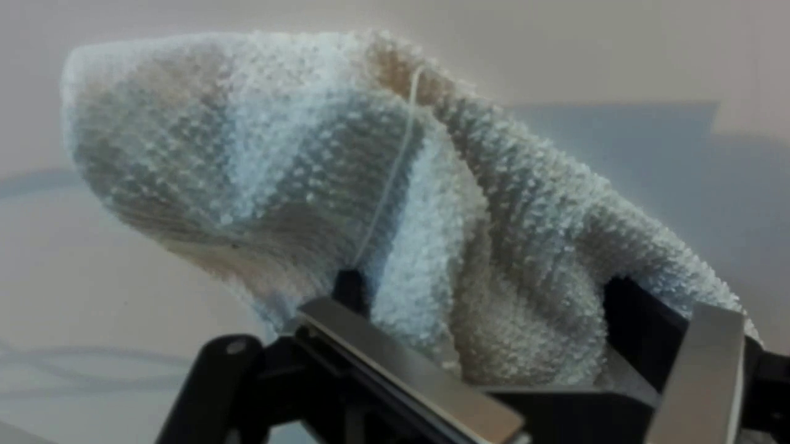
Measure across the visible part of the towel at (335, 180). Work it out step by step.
Actual span: about 17.7 cm
Opposite edges: (136, 40), (640, 396)
Span in the image = sqrt((640 - 136)^2 + (396 - 40)^2) = 617 px
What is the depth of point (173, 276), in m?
0.170
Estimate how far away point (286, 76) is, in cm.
11.5
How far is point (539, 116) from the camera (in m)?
0.125
